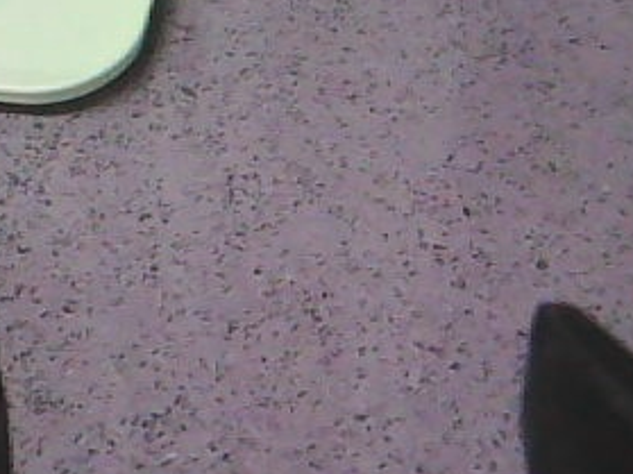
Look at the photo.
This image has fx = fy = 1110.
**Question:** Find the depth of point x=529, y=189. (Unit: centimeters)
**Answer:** About 34.7 cm from the camera.

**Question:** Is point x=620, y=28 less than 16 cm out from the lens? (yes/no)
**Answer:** no

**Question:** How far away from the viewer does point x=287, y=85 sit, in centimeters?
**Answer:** Somewhere near 36.9 cm.

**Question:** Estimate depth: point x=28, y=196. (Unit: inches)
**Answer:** Around 13.3 in.

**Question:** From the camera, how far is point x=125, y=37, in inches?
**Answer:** Looks like 14.3 in.

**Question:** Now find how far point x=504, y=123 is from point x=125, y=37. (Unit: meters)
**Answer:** It comes to 0.127 m.

